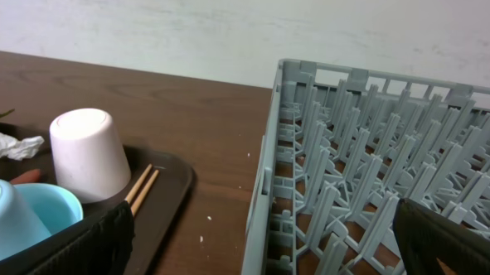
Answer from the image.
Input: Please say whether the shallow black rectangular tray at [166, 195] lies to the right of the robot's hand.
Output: no
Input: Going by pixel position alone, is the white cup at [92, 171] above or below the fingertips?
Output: In the image, the white cup at [92, 171] is above the fingertips.
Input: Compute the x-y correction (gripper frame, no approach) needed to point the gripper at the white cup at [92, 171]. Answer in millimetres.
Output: It's 170mm left and 87mm down.
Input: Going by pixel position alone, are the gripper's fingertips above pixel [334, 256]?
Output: Yes.
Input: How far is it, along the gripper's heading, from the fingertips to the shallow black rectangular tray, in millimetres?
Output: Still 176mm.
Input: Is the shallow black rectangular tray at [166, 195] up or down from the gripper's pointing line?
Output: It's down.
